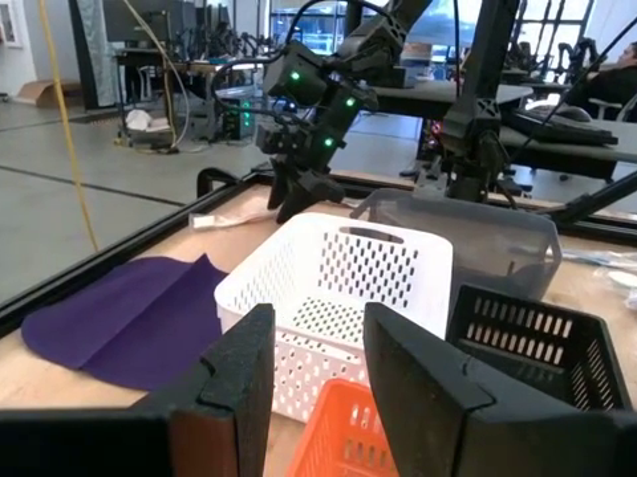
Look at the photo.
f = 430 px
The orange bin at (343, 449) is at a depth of 258 millimeters.
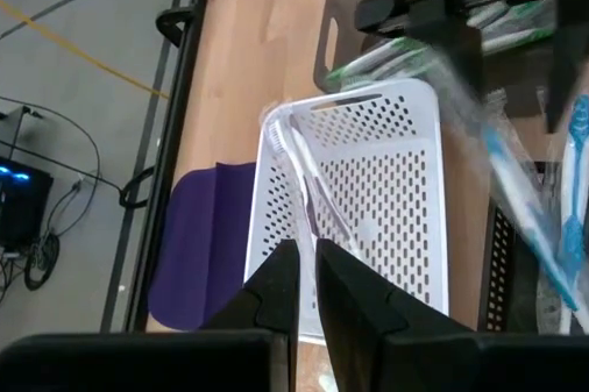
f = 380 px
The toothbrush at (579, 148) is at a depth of 229 millimeters.
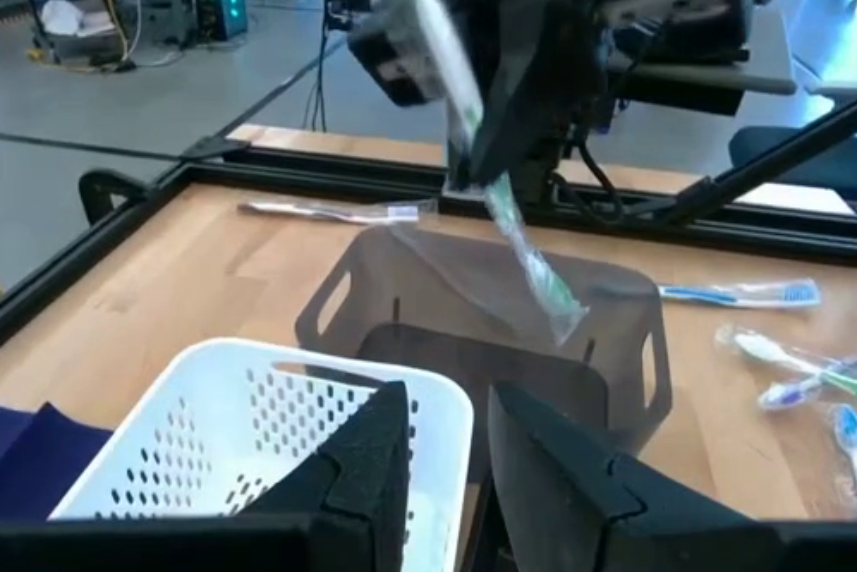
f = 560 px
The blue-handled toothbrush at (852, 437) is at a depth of 343 millimeters.
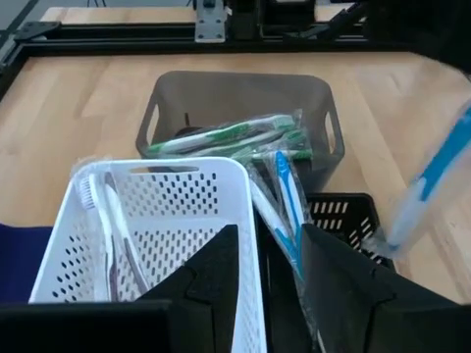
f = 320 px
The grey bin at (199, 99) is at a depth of 393 millimeters.
